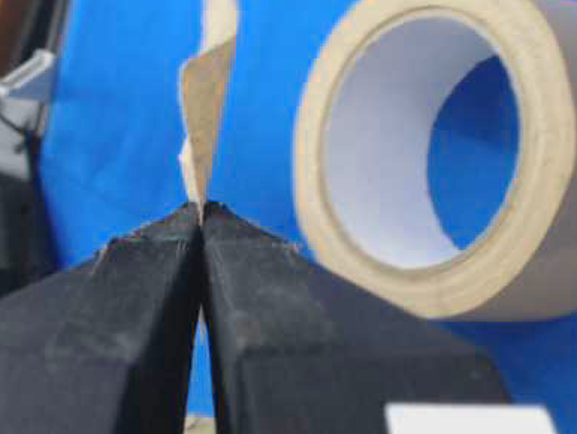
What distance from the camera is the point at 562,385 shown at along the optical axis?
299 millimetres

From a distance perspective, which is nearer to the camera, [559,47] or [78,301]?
[78,301]

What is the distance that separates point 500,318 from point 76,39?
33.7 cm

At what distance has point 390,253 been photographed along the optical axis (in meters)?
0.301

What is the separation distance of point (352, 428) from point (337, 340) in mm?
14

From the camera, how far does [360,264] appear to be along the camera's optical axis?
0.974 ft

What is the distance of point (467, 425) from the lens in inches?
2.76

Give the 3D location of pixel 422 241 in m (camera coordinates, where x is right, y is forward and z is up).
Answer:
(0.043, 0.316, -0.008)

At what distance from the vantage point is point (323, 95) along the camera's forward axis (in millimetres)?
315

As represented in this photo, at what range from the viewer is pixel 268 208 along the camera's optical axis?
40.4 centimetres

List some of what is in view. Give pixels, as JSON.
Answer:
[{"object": "tape", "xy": [211, 92]}]

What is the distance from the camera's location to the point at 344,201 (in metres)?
0.312

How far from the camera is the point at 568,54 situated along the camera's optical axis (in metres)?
0.251

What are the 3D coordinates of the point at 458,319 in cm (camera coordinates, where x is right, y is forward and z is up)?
(4.8, 27.7, -2.9)

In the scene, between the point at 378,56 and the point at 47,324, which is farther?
the point at 378,56

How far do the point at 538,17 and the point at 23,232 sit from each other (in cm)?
36.7

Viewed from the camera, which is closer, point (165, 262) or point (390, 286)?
point (165, 262)

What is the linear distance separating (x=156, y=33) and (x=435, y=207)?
0.673ft
